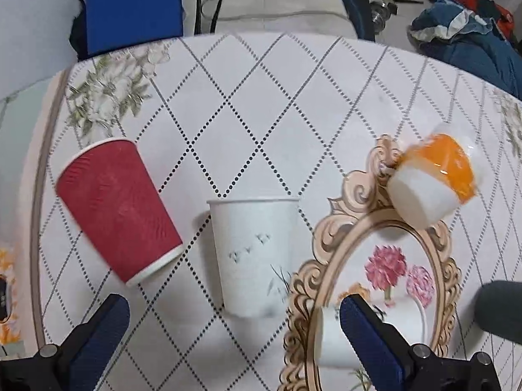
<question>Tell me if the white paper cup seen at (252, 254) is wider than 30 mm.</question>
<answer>Yes.</answer>
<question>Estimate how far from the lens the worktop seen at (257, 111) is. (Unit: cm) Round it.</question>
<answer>Close to 26 cm.</answer>
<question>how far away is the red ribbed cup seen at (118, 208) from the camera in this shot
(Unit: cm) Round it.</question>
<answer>It's about 19 cm away.</answer>
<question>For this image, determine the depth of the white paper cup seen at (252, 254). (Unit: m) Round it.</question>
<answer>About 0.19 m.</answer>
